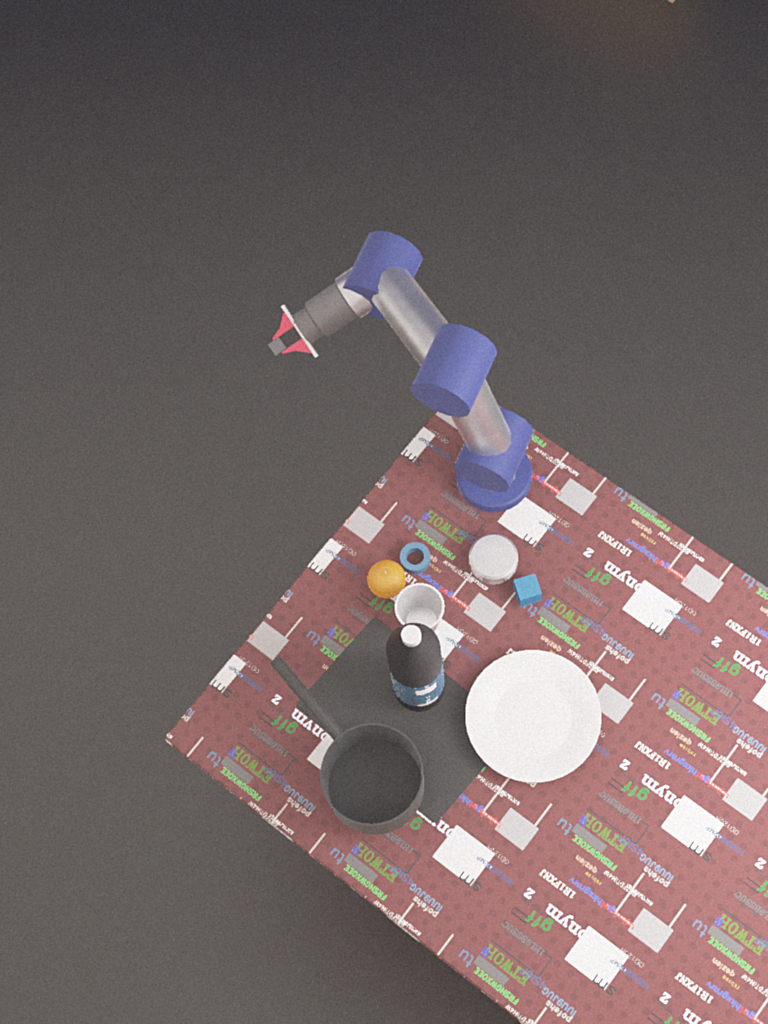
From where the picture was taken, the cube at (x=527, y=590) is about 3.0 meters away.
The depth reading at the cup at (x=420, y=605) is 3.0 meters.
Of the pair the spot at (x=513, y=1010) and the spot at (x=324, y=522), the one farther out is the spot at (x=324, y=522).
